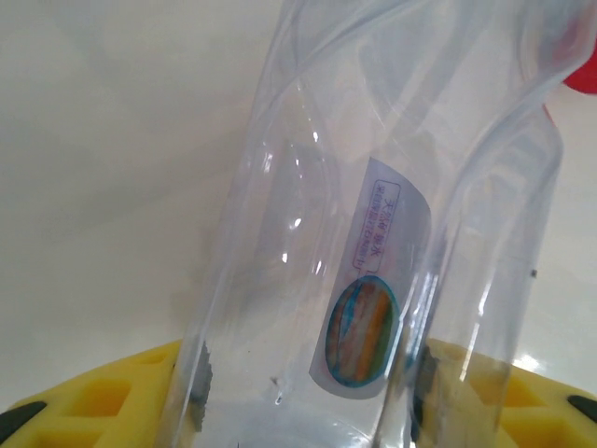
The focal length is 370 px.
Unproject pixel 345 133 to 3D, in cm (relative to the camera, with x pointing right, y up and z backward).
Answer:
(1.9, 3.6, -14.7)

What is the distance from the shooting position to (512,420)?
5.6 cm

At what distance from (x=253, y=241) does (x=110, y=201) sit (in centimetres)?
5.3

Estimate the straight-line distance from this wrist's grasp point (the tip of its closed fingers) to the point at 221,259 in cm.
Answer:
5.7

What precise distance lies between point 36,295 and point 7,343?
1.8cm

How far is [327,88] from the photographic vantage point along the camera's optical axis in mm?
148

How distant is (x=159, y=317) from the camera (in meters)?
0.131

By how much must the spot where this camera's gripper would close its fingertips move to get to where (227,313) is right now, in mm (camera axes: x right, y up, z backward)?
(-28, 2, -42)

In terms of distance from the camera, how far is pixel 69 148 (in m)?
0.128

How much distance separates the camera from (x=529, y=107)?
0.521ft

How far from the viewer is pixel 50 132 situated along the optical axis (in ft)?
0.418

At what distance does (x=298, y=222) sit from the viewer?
0.141m

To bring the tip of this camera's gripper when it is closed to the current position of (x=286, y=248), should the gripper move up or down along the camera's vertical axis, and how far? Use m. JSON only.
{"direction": "up", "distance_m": 0.025}

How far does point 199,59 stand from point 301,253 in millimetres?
83

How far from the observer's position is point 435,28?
156mm

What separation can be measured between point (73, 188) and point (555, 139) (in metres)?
0.196

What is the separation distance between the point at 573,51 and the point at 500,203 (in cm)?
7.9

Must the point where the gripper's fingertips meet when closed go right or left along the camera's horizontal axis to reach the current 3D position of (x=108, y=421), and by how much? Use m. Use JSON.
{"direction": "left", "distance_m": 0.032}

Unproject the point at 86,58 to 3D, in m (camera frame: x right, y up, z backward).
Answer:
(-0.076, 0.059, -0.130)

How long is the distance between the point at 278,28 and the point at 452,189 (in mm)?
96

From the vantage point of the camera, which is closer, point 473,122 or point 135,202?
point 135,202

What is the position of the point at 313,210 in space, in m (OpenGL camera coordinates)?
(0.006, 0.005, -0.142)

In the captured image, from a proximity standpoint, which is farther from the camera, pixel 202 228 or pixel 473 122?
pixel 473 122

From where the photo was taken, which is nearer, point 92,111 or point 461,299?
point 92,111

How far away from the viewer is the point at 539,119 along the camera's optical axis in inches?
6.26
